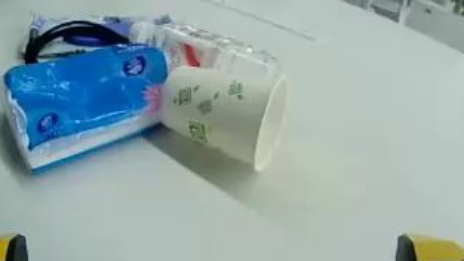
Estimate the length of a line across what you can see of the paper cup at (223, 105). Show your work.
Real size: about 5.3 cm
Endpoints: (219, 149), (226, 74)
Size in pixels = sqrt((226 - 219)^2 + (149 - 74)^2) = 75 px
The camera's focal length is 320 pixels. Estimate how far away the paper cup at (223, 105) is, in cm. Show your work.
Depth = focal length * real size / size in pixels = 320 * 5.3 / 75 = 22.6 cm
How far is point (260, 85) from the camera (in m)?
0.210
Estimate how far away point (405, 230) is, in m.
0.196
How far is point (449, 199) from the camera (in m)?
0.227
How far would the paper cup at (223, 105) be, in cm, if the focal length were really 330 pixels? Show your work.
Depth = focal length * real size / size in pixels = 330 * 5.3 / 75 = 23.3 cm
